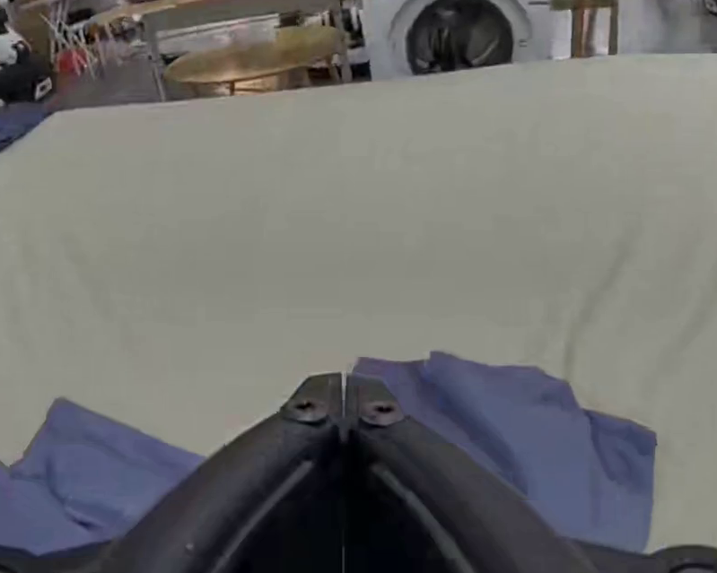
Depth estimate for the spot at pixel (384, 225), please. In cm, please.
61.8 centimeters.
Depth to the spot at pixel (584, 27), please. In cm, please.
Estimated at 144.1 centimeters.
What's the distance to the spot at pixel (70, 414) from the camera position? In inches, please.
Estimated at 17.0 inches.
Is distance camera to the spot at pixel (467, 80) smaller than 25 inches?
No.
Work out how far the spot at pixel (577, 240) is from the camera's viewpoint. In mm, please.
Maybe 544 millimeters.
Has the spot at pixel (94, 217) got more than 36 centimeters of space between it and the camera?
Yes.
